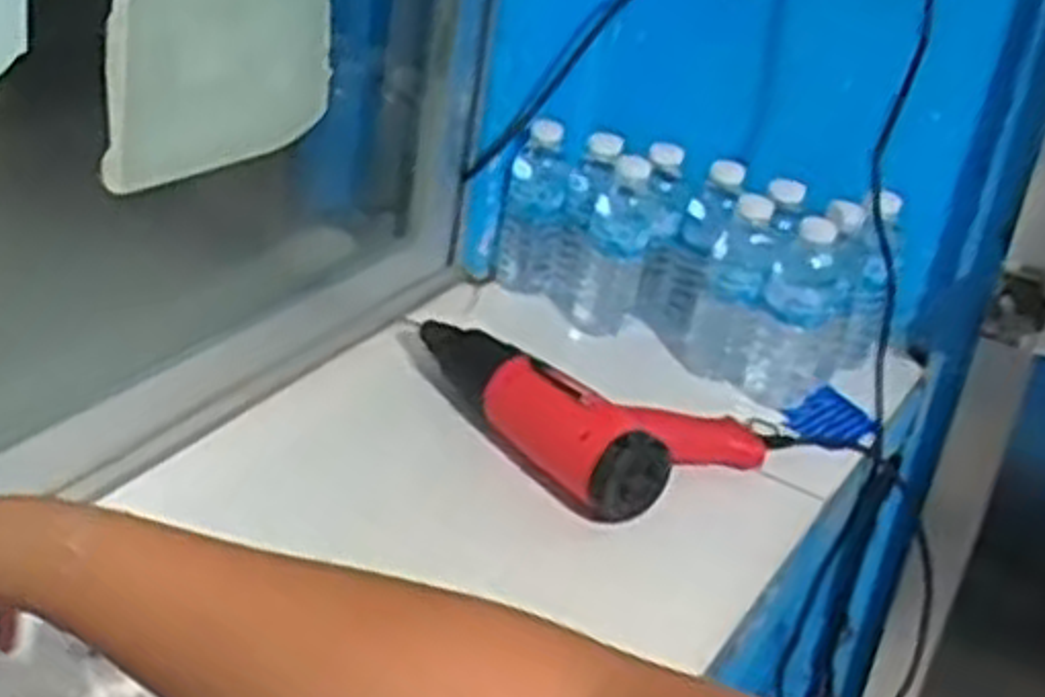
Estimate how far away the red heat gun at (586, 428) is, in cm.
108.8
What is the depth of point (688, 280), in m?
1.16
